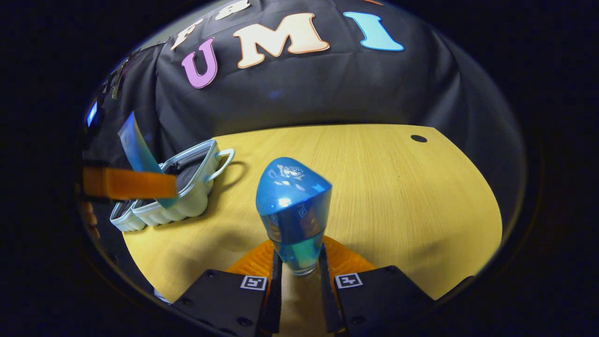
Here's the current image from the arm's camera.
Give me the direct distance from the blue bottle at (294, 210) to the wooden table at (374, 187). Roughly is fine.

roughly 23 centimeters

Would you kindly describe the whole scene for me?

A gripper with orange fingertips is at a shiny blue container above a light wooden tabletop, seen through a round fisheye view. A pale, open container with a handle sits on the left side of the table. Behind the table is a dark cloth with large colourful letters on it.

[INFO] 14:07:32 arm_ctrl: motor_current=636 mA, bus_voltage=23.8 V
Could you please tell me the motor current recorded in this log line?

636 mA

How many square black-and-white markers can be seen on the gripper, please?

Two

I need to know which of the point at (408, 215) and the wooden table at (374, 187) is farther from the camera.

the wooden table at (374, 187)

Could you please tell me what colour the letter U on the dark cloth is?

Purple

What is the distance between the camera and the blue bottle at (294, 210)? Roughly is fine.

roughly 6 centimeters

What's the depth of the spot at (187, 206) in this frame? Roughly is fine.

roughly 22 centimeters

